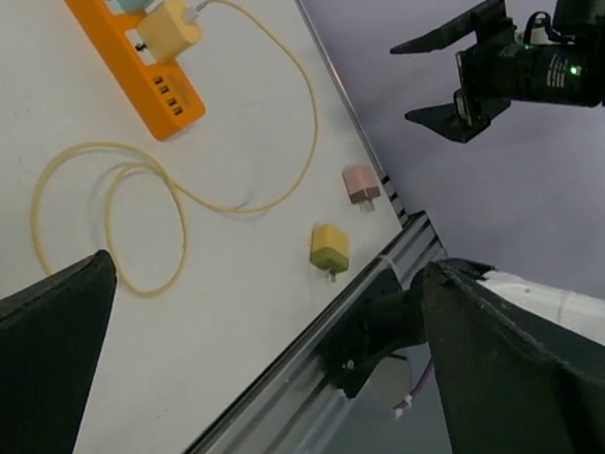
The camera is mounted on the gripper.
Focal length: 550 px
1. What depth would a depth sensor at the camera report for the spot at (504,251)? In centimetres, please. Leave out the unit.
85.1
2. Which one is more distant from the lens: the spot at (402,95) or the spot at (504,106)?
spot at (402,95)
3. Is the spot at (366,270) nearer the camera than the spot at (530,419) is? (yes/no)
no
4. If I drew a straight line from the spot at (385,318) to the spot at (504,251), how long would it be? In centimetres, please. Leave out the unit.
33.4
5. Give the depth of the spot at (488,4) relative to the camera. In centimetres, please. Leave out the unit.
56.2
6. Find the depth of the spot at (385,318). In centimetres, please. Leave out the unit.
60.8
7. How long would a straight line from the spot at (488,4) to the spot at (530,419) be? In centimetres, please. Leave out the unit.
56.8
